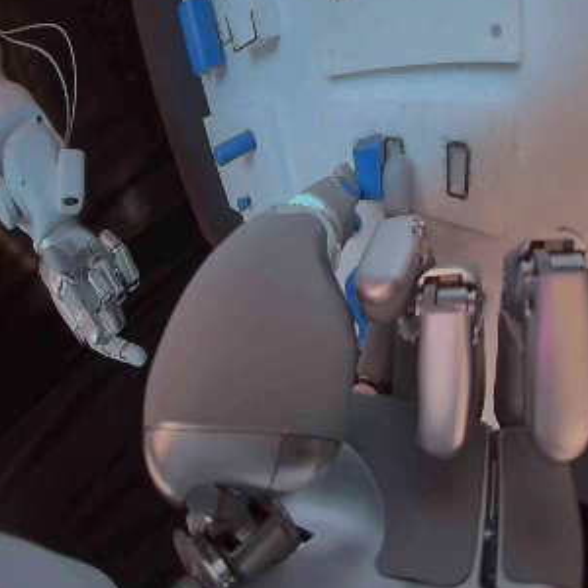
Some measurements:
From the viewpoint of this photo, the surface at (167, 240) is 1.140 m away.
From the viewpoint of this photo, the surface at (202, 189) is 0.427 m away.
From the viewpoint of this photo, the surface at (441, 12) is 0.075 m away.
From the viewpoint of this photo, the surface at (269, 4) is 0.142 m away.
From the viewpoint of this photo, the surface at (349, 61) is 0.121 m away.
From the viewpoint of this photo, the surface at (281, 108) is 0.192 m away.
